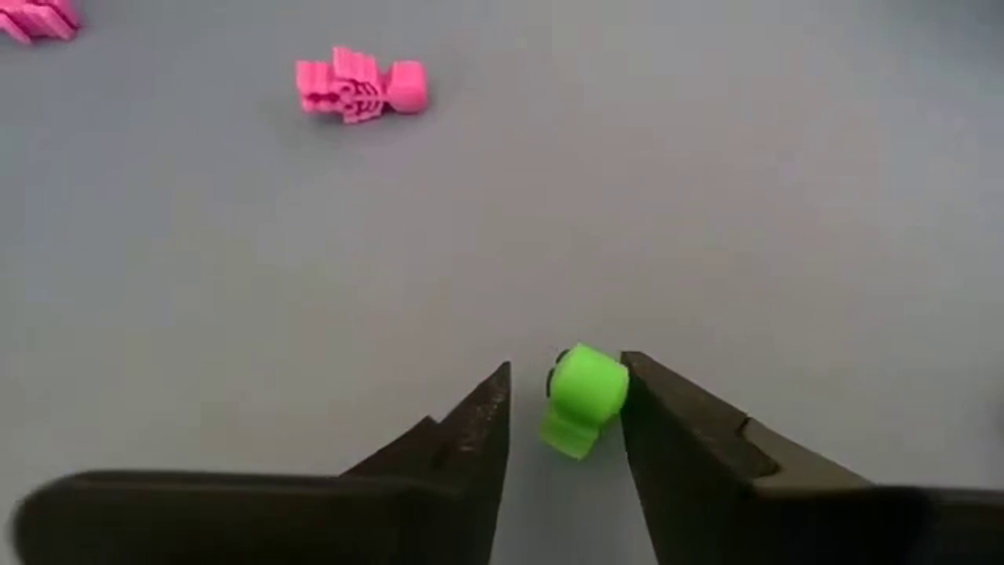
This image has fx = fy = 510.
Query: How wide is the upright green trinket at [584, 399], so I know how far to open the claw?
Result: 0.5 in, roughly.
